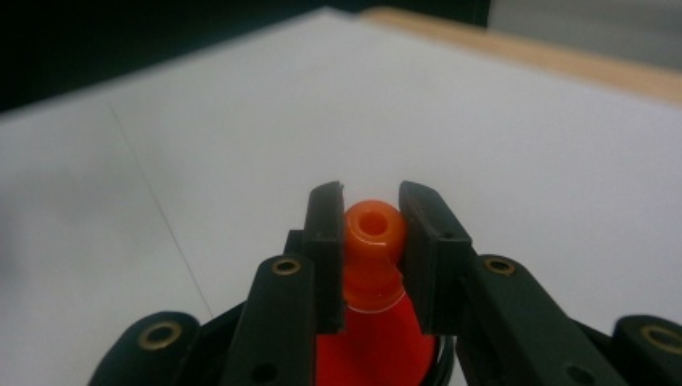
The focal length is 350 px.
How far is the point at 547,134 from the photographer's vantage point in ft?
0.671

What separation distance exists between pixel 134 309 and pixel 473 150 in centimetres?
18.8

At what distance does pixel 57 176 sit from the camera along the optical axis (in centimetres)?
22.4

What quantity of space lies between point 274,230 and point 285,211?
0.044 feet

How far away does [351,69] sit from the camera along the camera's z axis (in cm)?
29.3

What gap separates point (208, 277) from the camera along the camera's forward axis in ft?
0.510

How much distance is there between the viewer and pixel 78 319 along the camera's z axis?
0.146 meters

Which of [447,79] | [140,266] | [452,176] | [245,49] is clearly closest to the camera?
[140,266]

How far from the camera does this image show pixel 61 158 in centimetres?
23.9

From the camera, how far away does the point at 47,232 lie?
0.187 m

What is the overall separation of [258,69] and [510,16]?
1501mm

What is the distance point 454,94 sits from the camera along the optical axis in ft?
0.814

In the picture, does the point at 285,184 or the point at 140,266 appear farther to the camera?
the point at 285,184

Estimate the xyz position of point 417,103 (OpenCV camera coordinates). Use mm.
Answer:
(54, -62, 244)

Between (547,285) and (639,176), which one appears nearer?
(547,285)

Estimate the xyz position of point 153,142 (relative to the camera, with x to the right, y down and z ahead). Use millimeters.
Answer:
(-130, -35, 242)

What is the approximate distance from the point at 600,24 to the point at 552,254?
1519 millimetres
